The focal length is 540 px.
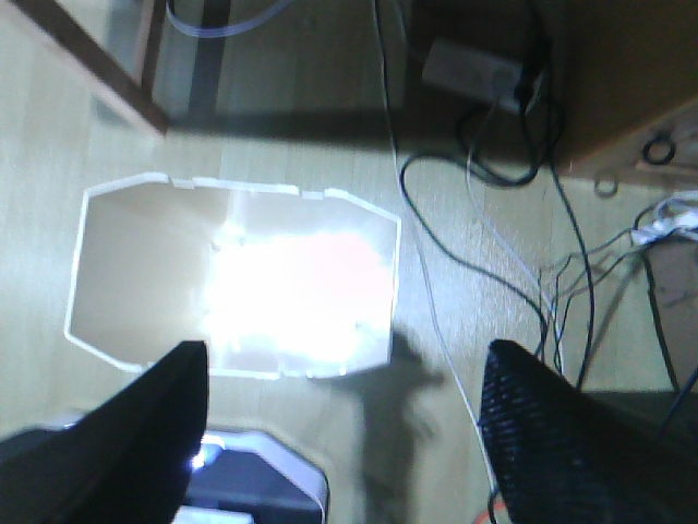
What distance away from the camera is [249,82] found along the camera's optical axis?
40.47 inches

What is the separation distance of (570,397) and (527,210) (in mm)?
974

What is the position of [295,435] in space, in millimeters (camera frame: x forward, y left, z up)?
(958, 93, -340)

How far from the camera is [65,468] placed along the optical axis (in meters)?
0.070

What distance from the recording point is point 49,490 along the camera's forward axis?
0.064 meters

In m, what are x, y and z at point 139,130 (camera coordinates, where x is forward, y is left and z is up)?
(1.015, 0.389, 0.209)

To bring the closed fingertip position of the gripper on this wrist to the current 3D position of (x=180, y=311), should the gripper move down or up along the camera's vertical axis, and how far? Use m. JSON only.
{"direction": "down", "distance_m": 0.071}

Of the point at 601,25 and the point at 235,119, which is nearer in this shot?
the point at 601,25

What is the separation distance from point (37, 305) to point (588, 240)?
1006 millimetres

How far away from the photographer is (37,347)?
37.84 inches

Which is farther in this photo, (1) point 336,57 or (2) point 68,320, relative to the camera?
(1) point 336,57

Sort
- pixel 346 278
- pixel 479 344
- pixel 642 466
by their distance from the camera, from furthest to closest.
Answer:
pixel 479 344 → pixel 346 278 → pixel 642 466

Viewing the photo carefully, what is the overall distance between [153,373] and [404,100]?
3.226 ft

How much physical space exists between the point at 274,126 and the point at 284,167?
0.082 m

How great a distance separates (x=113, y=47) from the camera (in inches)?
40.91

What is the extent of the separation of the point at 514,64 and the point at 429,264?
0.412 meters

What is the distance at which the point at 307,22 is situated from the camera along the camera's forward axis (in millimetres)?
1041

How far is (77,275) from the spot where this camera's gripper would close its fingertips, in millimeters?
471

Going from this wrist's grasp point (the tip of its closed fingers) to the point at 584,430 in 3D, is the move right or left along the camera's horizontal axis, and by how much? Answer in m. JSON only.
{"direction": "right", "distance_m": 0.035}

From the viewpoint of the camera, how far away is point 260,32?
104.0cm

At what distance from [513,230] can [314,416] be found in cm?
49.6

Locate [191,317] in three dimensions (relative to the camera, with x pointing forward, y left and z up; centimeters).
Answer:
(82.9, 23.9, -11.4)

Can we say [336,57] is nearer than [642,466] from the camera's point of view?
No

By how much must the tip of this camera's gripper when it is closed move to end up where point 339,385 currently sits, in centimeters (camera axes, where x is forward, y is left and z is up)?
(84.3, 1.4, -22.5)

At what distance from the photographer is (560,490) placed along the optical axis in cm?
8.7

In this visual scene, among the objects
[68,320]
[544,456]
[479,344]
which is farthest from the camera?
[479,344]

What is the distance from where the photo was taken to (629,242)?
101.5 cm
